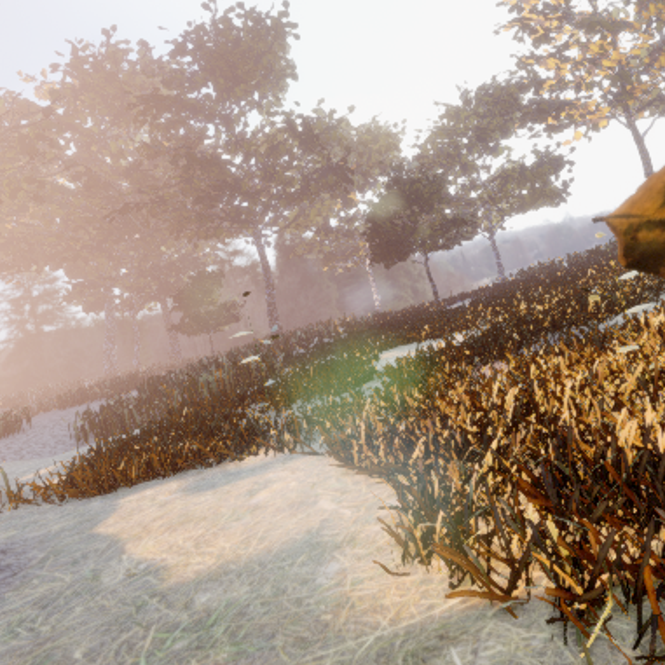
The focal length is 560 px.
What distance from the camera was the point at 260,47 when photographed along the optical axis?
41.4 meters

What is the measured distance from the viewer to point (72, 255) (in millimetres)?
57661

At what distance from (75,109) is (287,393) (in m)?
52.5

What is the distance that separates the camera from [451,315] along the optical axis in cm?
2026

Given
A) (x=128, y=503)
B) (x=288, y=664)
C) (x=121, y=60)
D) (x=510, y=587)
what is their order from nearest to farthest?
(x=510, y=587), (x=288, y=664), (x=128, y=503), (x=121, y=60)

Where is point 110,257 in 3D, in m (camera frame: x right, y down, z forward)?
(-22.64, -8.26, 59.20)

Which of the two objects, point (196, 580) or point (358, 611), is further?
point (196, 580)

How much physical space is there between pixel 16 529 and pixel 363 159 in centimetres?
5045

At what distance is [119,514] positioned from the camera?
730 cm

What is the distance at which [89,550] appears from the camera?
6.15m

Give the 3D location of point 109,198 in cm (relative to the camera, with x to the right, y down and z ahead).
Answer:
(-2130, -1333, 5424)

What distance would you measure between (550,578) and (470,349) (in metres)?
8.28

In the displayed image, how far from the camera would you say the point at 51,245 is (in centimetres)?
6105

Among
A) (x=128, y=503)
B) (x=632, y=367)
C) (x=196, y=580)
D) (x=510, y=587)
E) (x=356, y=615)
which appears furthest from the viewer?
(x=128, y=503)

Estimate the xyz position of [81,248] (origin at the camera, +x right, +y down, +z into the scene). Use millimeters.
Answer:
(-24168, -8622, 55772)

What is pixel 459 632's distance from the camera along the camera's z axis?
2906 mm

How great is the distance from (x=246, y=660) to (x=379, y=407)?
540cm

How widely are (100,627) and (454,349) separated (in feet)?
26.5

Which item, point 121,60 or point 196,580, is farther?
point 121,60

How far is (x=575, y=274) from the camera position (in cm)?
2231

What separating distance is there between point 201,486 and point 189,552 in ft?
7.82

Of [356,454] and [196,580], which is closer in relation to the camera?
[196,580]

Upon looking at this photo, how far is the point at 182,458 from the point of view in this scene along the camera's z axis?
885cm
